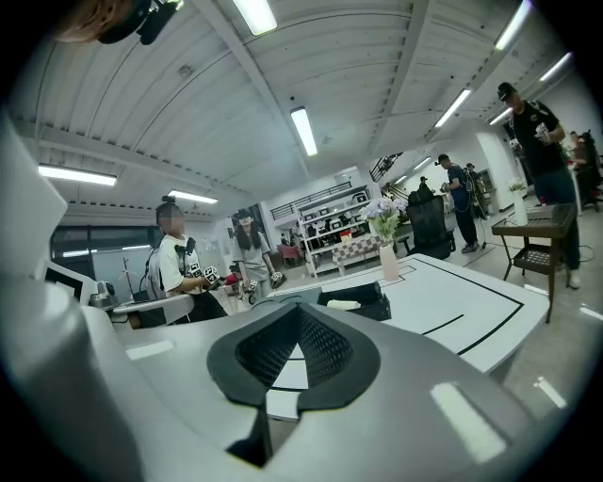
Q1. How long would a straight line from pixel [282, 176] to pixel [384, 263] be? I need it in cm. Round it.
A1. 395 cm.

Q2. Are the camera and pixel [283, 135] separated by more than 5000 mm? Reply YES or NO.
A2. NO.

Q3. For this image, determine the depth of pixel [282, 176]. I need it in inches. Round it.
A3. 152 in.

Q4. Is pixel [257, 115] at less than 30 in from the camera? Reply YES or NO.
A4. NO.

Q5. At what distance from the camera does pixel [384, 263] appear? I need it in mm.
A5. 454 mm.

